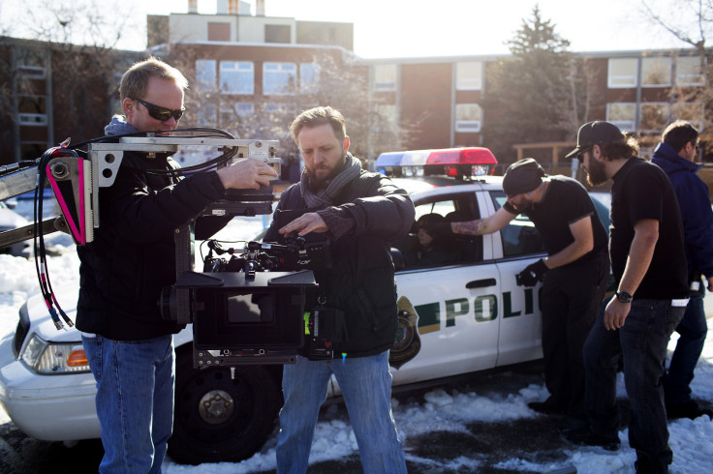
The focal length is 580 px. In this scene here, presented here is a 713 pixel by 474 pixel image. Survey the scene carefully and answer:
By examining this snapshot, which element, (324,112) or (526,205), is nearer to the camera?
(324,112)

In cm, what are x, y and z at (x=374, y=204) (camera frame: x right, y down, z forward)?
(7, -13, 225)

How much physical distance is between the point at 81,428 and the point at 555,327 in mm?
3074

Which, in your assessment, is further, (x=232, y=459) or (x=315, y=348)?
(x=232, y=459)

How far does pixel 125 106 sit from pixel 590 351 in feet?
9.59

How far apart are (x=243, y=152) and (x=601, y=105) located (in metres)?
42.3

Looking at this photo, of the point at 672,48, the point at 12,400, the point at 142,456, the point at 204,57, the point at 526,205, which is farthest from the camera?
the point at 204,57

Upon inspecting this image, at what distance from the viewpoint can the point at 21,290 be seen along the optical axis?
7547 millimetres

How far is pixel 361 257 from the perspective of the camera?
2.45m

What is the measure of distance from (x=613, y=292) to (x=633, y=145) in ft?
5.16

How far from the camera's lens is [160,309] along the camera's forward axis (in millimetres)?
2125

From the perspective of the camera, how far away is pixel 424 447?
3.73 metres

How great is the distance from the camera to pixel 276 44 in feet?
135

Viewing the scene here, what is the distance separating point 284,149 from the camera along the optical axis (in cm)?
2655

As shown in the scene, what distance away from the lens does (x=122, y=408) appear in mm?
2133

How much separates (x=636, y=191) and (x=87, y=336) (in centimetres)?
266

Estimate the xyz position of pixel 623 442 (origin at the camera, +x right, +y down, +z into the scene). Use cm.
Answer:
(169, 130, 369)

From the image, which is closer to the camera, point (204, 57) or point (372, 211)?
point (372, 211)

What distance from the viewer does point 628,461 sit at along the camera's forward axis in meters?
3.39

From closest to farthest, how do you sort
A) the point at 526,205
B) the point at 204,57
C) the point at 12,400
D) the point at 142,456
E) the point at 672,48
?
the point at 142,456 < the point at 12,400 < the point at 526,205 < the point at 672,48 < the point at 204,57

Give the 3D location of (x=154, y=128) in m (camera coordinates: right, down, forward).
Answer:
(-0.80, -0.43, 2.30)

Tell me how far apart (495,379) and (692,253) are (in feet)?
5.93

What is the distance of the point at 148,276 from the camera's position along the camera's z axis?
2152 millimetres
